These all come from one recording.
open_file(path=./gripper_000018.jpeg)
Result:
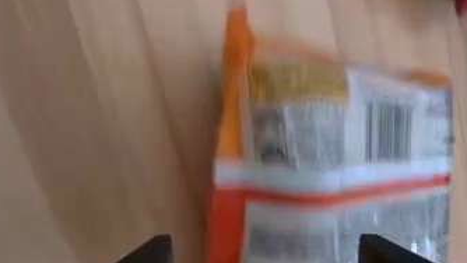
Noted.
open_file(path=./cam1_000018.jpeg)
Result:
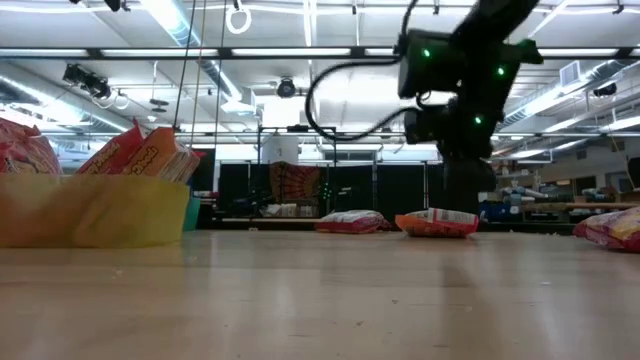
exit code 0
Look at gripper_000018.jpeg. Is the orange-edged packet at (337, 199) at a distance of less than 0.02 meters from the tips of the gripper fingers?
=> No
